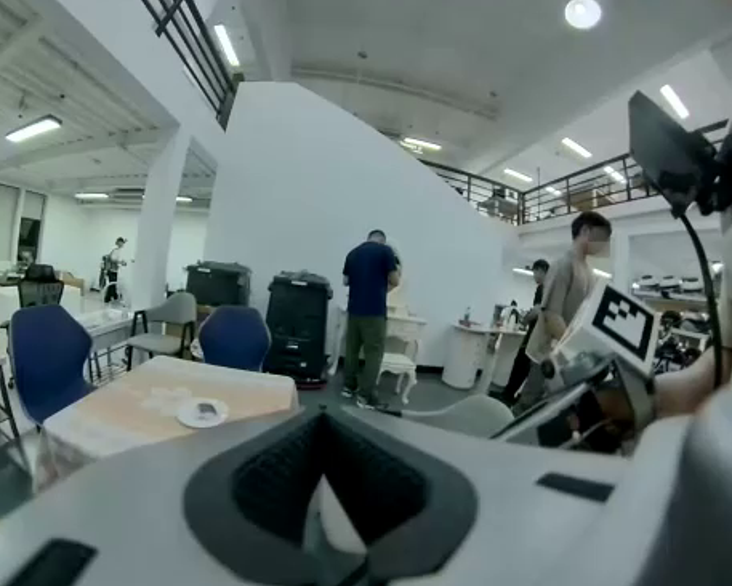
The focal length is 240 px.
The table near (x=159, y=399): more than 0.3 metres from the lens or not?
Yep

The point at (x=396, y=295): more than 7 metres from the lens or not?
Nope

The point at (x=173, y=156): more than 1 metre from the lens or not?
Yep

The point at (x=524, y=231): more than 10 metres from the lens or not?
Nope

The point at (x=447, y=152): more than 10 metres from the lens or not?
Nope

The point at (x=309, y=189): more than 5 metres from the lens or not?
Nope

